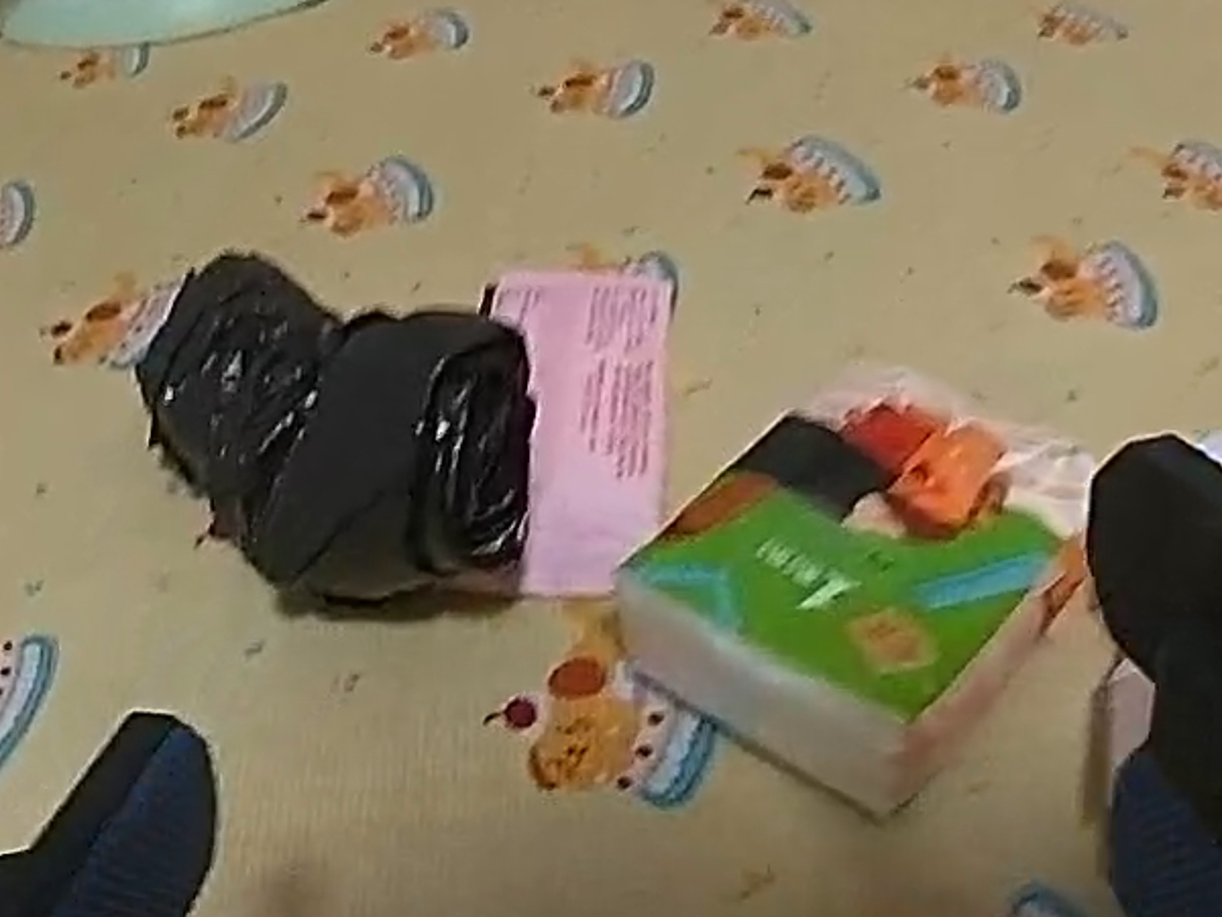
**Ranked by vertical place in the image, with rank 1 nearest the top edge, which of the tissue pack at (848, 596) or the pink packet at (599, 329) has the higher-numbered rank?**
the tissue pack

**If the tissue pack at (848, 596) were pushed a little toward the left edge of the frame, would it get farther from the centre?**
no

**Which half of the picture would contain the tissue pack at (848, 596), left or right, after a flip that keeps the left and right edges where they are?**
right

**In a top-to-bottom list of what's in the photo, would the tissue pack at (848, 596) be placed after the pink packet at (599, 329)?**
yes

